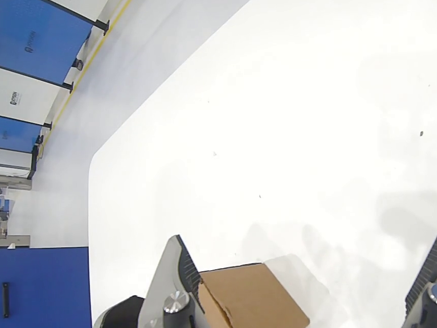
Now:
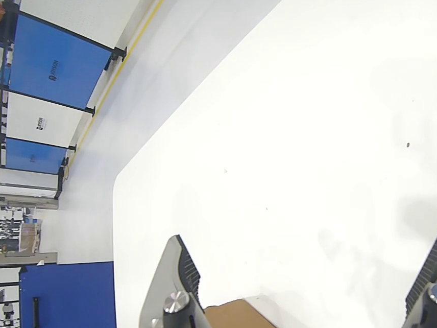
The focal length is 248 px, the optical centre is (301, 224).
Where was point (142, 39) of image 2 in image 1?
[126, 13]
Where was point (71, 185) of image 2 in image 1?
[46, 165]
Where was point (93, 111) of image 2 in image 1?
[70, 86]
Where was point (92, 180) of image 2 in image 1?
[68, 160]
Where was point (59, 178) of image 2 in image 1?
[33, 156]
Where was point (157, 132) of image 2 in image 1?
[138, 111]
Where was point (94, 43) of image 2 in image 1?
[74, 15]
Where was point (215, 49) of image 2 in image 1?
[204, 28]
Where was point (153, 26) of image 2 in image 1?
[138, 0]
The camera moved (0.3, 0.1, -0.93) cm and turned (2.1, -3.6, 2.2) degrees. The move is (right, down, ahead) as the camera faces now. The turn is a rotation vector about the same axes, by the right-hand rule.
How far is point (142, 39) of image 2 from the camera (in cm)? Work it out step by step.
Match in image 1: (126, 13)
Lens distortion: too large to triangulate
Depth ≈ 259.4 cm
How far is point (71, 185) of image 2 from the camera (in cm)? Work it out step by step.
Match in image 1: (46, 165)
Lens distortion: too large to triangulate
Depth ≈ 415.2 cm
